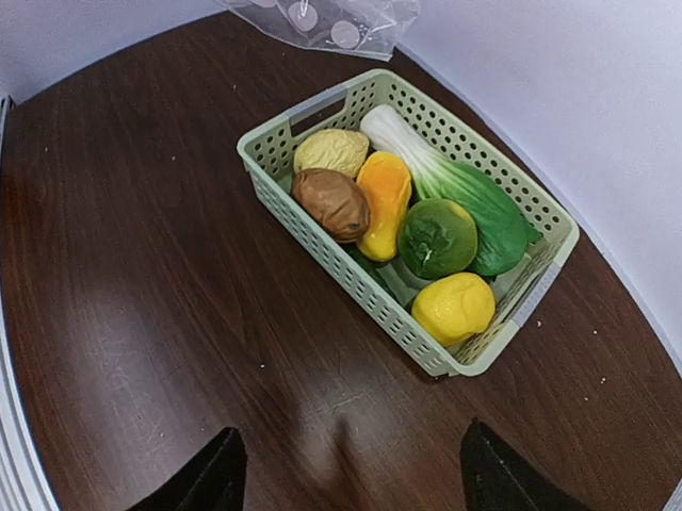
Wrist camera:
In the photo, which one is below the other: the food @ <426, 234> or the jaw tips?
the jaw tips
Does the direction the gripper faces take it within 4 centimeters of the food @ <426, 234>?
no
